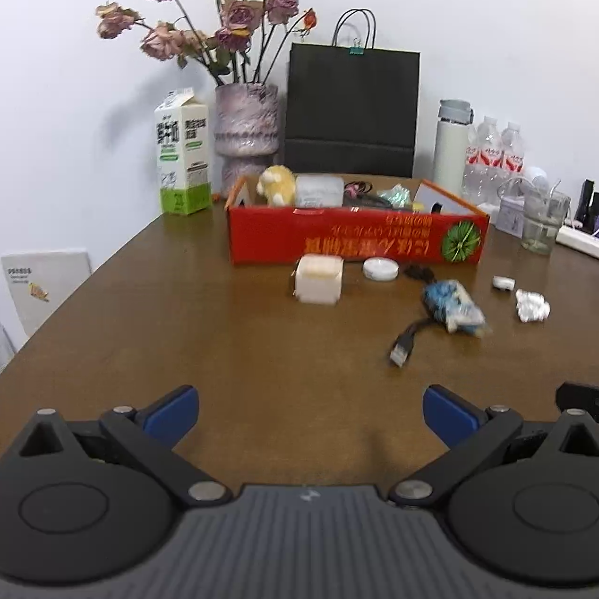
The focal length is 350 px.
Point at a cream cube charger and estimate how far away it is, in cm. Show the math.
Position in the image: (319, 273)
Endpoints: (316, 303), (320, 255)
Size in the image = √((320 - 316)² + (303 - 255)²) = 48 px
True size ≈ 4.9 cm
Depth = focal length · true size / size in the image = 350 · 4.9 / 48 = 35.7 cm
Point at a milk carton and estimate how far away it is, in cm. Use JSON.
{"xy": [180, 115], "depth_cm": 50.1}
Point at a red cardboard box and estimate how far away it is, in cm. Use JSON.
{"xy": [264, 233], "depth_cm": 38.5}
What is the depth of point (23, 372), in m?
0.224
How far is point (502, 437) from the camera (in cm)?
7.5
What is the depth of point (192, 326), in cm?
29.9
